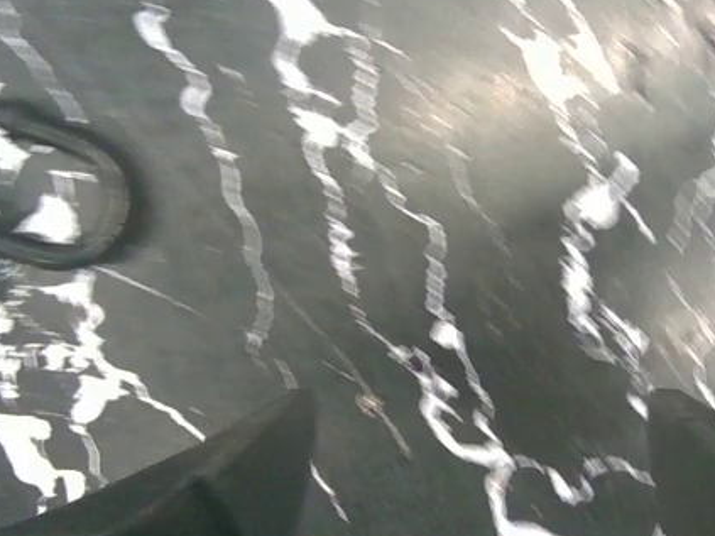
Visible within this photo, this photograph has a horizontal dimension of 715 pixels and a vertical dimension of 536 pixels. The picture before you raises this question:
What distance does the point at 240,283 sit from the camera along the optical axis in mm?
225

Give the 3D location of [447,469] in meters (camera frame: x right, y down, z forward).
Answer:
(0.027, 0.061, 0.217)

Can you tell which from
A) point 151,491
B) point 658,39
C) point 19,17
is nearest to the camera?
point 151,491

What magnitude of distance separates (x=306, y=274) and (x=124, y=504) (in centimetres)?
13.1

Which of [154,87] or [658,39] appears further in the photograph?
[154,87]

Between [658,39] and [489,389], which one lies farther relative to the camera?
[489,389]

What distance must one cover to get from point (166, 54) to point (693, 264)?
15.9 centimetres

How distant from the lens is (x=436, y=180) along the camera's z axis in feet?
0.68

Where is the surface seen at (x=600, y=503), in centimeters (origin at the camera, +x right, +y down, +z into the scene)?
(7.3, 7.0, 20.7)

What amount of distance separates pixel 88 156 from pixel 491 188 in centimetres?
11.6

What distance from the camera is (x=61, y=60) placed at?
0.23 meters

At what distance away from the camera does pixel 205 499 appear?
96mm

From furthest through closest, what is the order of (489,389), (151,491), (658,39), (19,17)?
(19,17)
(489,389)
(658,39)
(151,491)

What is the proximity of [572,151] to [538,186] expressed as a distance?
0.01 meters

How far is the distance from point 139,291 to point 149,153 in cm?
4.1

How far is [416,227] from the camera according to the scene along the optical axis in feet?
0.69

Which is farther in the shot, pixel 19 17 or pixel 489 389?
pixel 19 17

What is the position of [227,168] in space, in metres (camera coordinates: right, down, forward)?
(-0.036, -0.028, 0.222)

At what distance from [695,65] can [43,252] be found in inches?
7.41

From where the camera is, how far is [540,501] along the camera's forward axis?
212 millimetres

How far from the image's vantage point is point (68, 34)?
22.8cm

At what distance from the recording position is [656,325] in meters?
0.20

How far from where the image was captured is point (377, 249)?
8.42 inches
